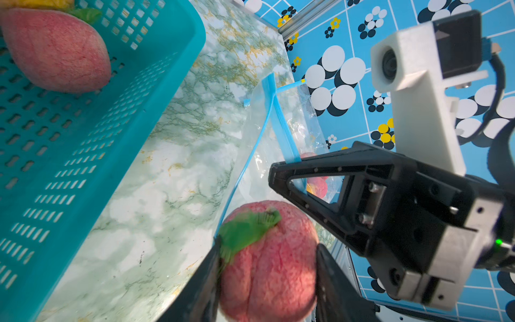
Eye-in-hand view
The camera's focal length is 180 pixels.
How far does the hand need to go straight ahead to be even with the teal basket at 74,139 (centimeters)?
around 11.2 cm
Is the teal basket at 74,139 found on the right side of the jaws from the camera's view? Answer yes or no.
no
